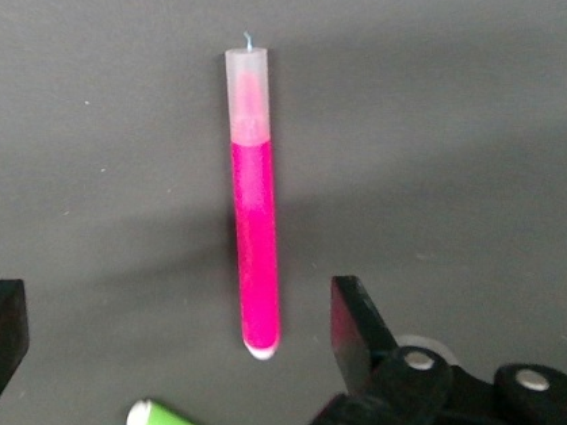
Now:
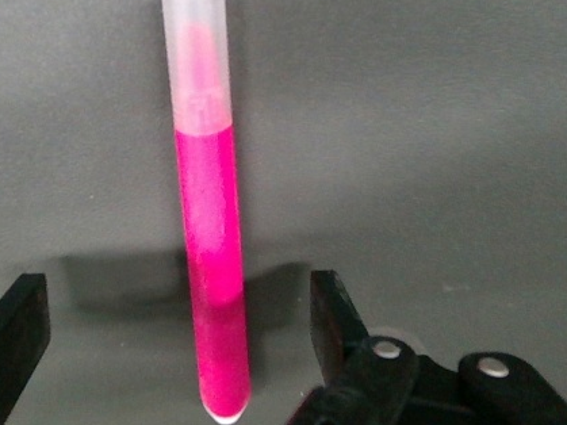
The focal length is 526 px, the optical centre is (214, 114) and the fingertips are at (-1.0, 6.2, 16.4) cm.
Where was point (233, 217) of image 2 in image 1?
[272, 197]
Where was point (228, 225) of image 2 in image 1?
[267, 207]
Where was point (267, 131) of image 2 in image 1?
[299, 137]
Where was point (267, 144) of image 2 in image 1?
[298, 145]
